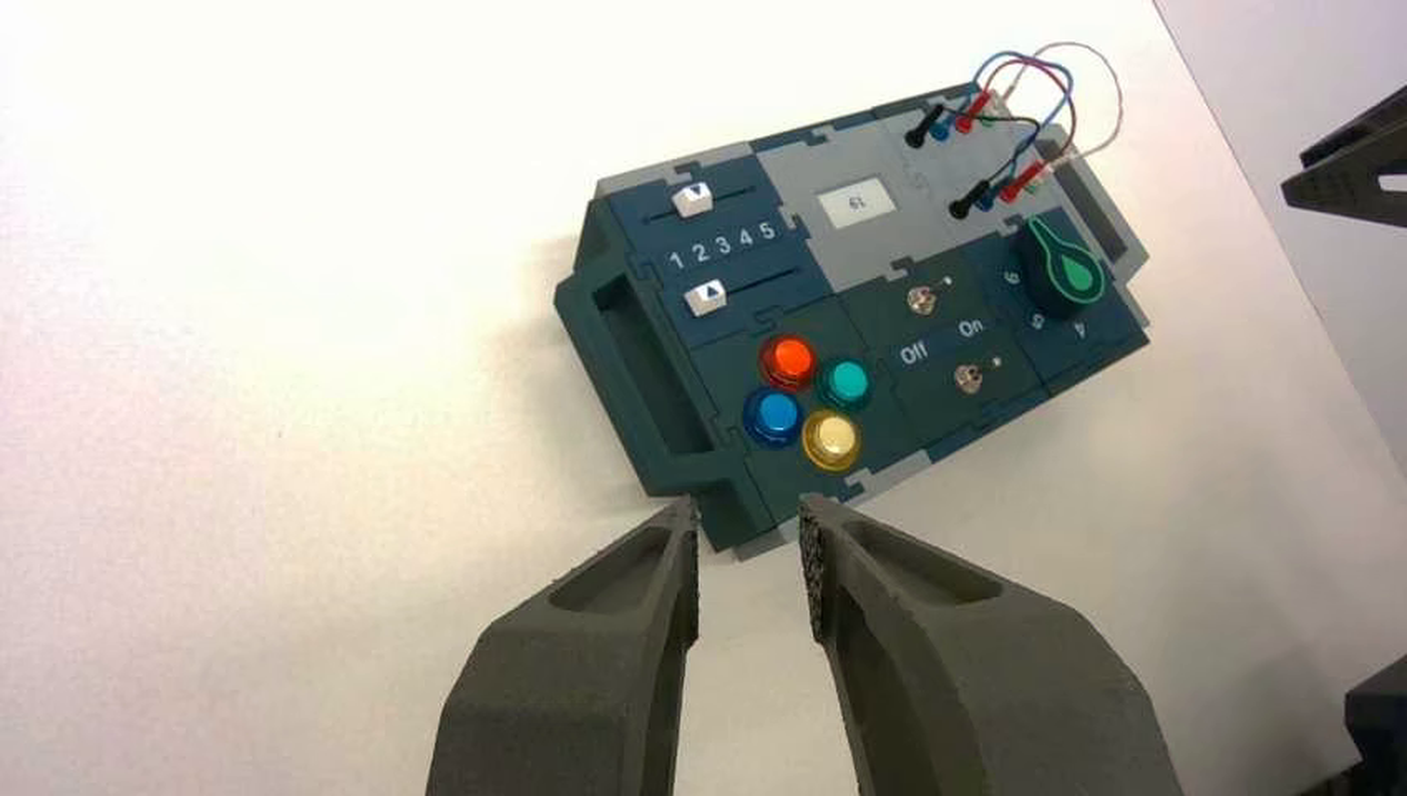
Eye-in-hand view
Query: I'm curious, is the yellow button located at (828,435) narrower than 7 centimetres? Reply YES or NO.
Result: YES
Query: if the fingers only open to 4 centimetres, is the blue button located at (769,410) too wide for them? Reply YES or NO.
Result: NO
